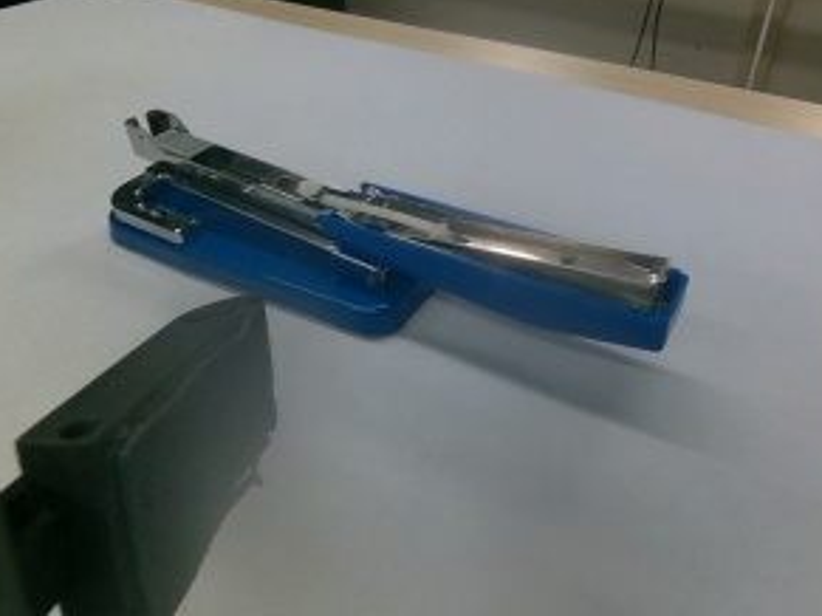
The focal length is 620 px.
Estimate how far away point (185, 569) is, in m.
0.067
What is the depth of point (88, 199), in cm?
26.0
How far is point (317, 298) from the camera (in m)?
0.200
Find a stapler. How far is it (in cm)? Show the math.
Location: (340, 252)
Edges: (368, 334), (408, 195)
Size in pixels = √((408 − 368)² + (334 − 195)²) = 145 px
Physical size ≈ 4.7 cm
Distance = focal length × physical size / size in pixels = 620 × 4.7 / 145 = 20.1 cm
